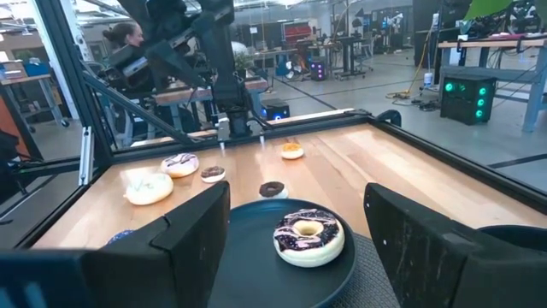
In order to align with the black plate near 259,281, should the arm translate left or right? Left.
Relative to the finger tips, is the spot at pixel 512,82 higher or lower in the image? Higher.
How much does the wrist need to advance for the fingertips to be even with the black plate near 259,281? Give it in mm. Roughly 140 mm.
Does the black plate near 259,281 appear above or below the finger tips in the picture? Below.
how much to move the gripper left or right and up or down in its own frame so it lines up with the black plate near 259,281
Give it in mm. Left by 26 mm / down by 184 mm.
